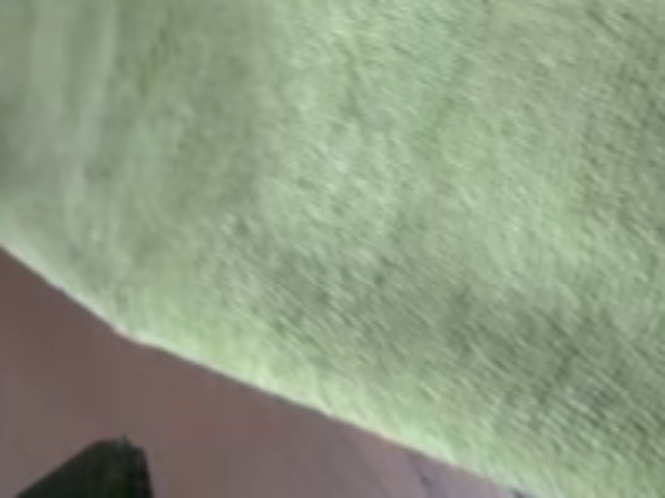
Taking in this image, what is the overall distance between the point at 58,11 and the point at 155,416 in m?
0.106

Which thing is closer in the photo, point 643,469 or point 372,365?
point 643,469

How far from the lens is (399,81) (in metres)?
0.176

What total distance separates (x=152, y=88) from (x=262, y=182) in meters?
0.051

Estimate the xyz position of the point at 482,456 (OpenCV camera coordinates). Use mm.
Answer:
(21, 28, 151)

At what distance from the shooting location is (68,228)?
27.0 cm

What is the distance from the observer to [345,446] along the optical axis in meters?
0.204

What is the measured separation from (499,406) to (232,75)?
0.319 feet

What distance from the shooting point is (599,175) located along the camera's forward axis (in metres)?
0.140

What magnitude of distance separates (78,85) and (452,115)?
0.453 feet

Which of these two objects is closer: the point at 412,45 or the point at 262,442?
the point at 412,45

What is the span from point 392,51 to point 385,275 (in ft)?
0.121

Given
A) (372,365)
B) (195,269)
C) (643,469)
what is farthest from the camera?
(195,269)

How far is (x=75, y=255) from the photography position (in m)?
0.265

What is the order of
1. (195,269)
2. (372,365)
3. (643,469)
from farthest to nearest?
1. (195,269)
2. (372,365)
3. (643,469)

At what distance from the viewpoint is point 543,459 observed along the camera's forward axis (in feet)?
0.470

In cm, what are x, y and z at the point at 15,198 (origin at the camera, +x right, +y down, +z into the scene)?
(-8.2, -1.4, 30.0)

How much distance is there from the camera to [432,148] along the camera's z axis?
0.549 ft

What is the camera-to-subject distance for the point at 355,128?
18.4 cm

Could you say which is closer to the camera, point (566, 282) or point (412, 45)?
point (566, 282)

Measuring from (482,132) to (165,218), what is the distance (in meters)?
0.092

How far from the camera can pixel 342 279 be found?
0.592 ft

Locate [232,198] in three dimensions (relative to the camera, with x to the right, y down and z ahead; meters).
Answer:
(-0.018, -0.010, 0.212)
